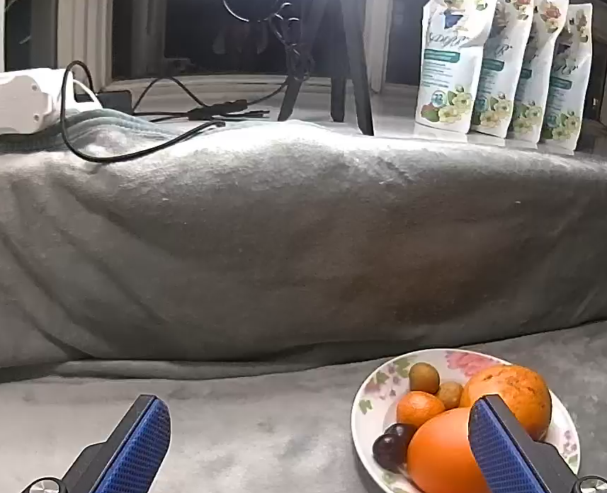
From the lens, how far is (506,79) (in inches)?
19.78

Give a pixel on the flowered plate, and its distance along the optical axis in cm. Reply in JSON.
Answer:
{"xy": [364, 414], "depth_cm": 30.1}

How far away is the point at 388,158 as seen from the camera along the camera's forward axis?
0.33 metres

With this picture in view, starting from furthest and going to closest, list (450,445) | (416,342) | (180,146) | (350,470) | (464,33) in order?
(464,33) > (416,342) > (180,146) > (350,470) > (450,445)

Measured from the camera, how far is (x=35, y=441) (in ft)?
0.90

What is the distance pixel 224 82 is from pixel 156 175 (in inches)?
31.84

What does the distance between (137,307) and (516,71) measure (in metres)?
0.52

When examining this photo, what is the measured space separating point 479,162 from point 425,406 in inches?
8.19

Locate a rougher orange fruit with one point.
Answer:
(513, 396)

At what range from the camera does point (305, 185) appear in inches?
12.49

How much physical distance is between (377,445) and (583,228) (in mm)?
321

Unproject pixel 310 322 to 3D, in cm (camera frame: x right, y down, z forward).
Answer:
(0.6, 6.3, 36.1)

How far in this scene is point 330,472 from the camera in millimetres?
279

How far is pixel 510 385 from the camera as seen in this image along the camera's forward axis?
279 mm

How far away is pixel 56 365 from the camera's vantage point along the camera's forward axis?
0.34 meters

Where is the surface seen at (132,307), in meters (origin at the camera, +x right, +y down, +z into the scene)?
(-0.137, 0.047, 0.328)

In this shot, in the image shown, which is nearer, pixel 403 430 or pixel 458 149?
pixel 403 430

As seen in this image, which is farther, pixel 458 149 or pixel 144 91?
pixel 144 91

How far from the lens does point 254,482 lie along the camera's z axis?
269 millimetres

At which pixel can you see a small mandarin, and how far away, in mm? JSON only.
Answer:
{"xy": [421, 408], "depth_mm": 295}
